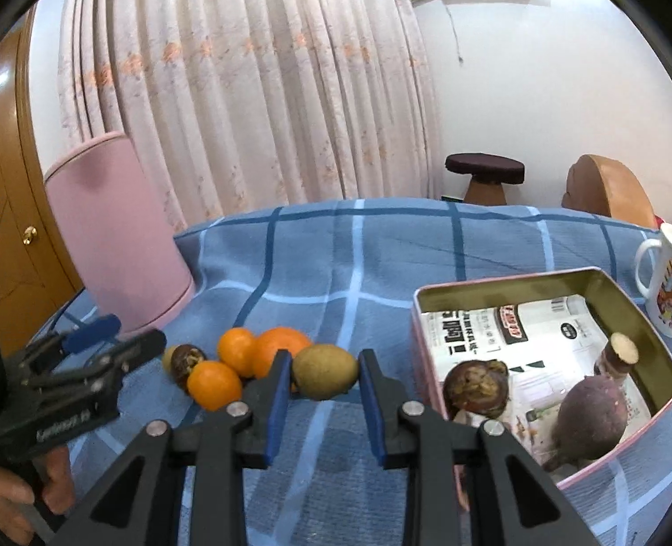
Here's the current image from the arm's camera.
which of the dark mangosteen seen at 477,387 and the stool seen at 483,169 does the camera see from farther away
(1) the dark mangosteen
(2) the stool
2
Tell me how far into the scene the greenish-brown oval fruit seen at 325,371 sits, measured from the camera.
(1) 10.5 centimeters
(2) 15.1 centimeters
1
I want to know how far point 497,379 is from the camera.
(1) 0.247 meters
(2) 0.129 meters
2
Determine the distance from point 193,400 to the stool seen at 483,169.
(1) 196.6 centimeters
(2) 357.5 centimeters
1
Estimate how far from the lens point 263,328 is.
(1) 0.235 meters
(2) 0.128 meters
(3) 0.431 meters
1
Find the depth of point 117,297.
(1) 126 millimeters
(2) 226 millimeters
2
